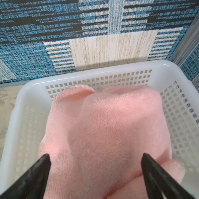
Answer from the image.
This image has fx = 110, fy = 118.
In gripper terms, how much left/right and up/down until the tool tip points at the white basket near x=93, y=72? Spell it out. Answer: Zero inches left / one inch up
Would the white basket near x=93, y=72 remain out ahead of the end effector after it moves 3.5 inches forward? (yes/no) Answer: Yes
